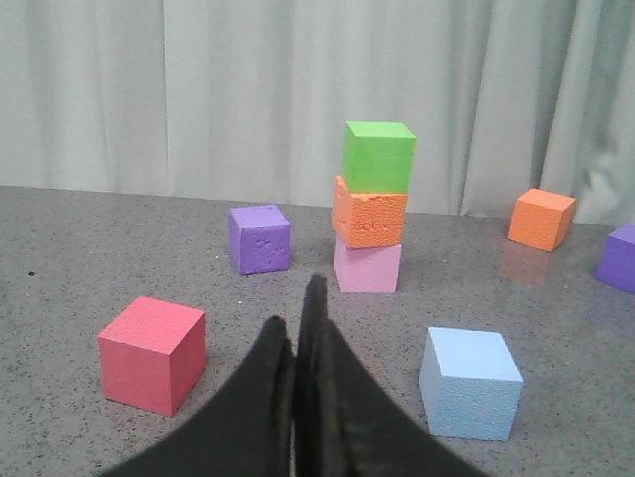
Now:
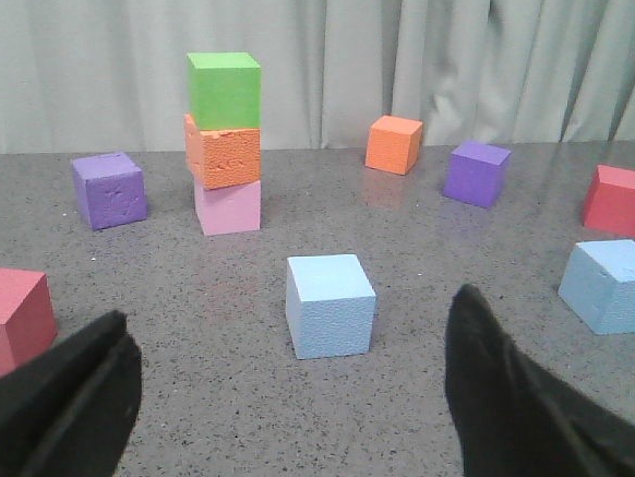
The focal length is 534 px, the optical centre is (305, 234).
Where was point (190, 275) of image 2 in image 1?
hidden
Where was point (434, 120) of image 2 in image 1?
[587, 197]
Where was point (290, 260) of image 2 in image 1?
[431, 330]
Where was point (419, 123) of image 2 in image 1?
[571, 200]
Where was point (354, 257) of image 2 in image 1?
[498, 336]
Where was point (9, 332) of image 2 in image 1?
[171, 362]
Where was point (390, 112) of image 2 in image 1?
[538, 186]
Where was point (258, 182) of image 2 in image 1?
[398, 246]
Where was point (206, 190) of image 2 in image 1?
[349, 249]
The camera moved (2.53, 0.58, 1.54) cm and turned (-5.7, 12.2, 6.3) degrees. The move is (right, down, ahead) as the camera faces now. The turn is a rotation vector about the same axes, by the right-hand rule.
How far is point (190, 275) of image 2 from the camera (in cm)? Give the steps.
In image 1: hidden, so can't triangulate
Estimated depth ≈ 51.2 cm
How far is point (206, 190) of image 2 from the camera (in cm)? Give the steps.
In image 1: (349, 249)
Lens distortion: small
With the camera's turn undone = (349, 249) rotated by (5.7, -12.2, -6.3) degrees = (233, 197)
Parallax in x = 233 − 206 = 27 px
Pixels from centre = 233 − 305 = -72 px
Depth = (focal length × move right − pixels from centre × move ahead) / parallax = (534 × 2.53 − (-72) × 1.54) / 27 = (1351.02 − (-110.88)) / 27 = 1461.9 / 27 = 54.1 cm
